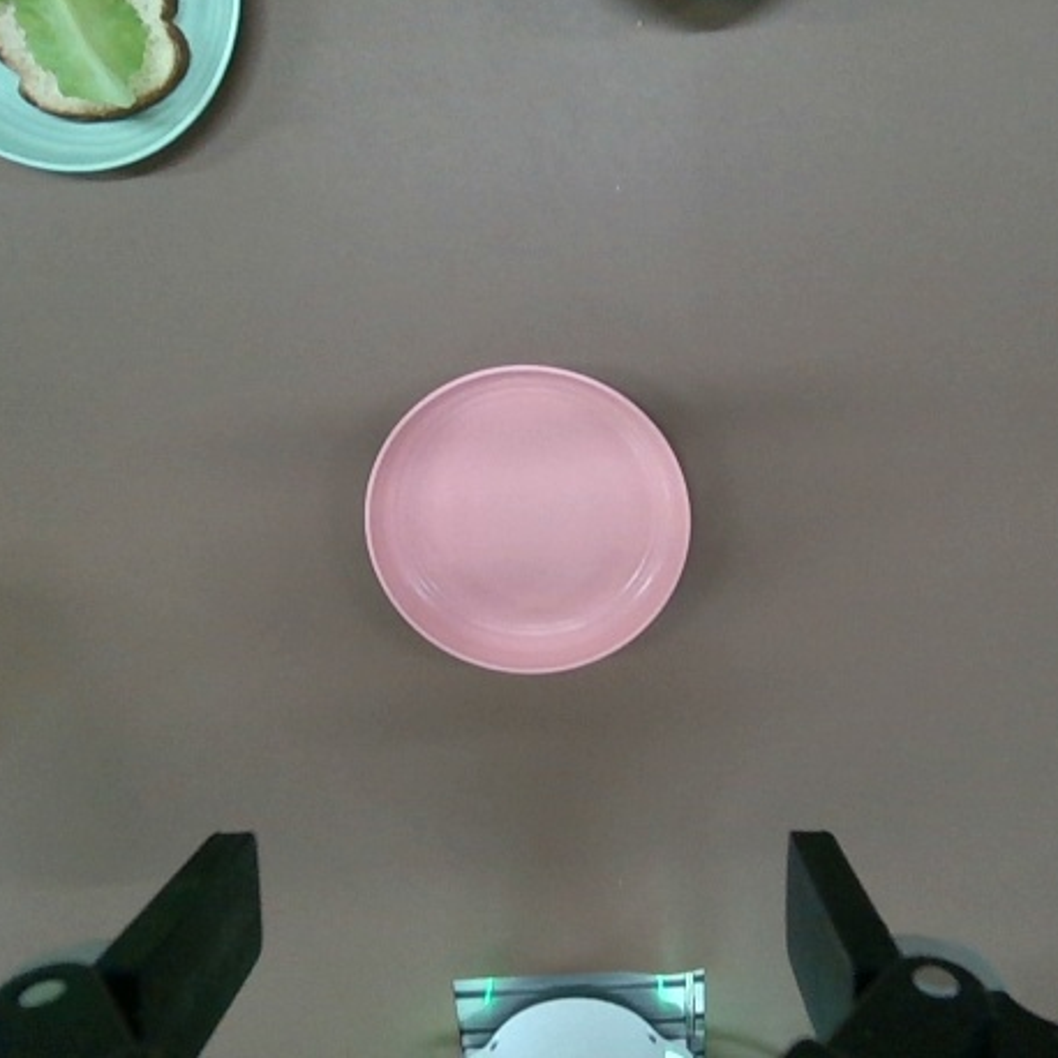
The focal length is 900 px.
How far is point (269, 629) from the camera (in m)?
0.595
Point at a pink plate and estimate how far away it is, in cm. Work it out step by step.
Location: (527, 518)
Endpoints: (366, 519), (691, 519)
Size in the image = 691 - 366 = 325 px
Actual size ≈ 19.9 cm
Depth = focal length · actual size / size in the image = 900 · 19.9 / 325 = 55.1 cm
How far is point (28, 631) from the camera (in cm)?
59.3
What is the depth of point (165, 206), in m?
0.510
